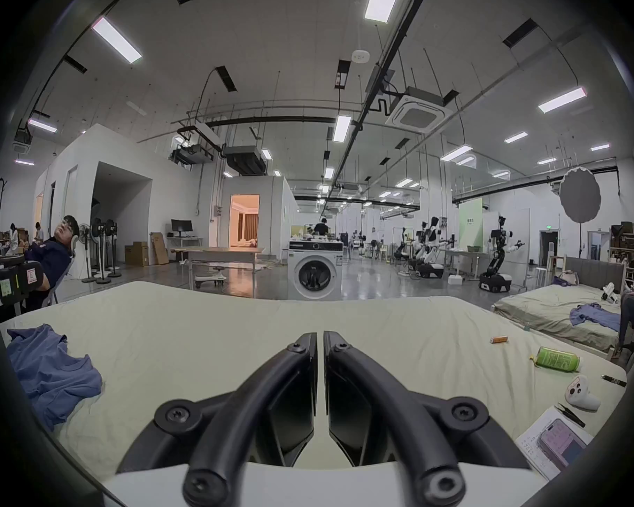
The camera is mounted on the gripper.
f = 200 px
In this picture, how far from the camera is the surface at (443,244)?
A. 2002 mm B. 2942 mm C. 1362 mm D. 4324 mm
D
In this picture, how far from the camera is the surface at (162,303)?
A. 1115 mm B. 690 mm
B
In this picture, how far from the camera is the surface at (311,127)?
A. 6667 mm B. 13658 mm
A
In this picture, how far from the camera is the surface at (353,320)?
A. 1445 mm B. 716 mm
B
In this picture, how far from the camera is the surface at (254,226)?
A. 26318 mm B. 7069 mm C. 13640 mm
B
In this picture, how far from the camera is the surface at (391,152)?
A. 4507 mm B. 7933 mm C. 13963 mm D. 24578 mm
B
